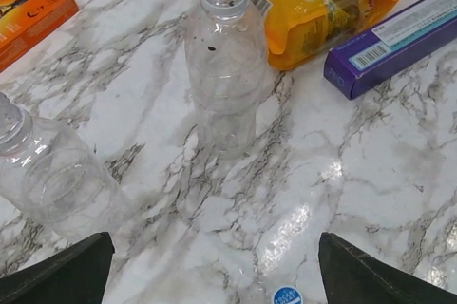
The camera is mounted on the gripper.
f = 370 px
Operator: If you stood opposite the camera facing the lens, which side is the yellow snack bag at (314, 5) on, right or left?
Robot: left
Operator: Coming at the blue-topped bottle cap at (287, 299) from the side opposite the gripper: is that from the right or left in the image?
Robot: right
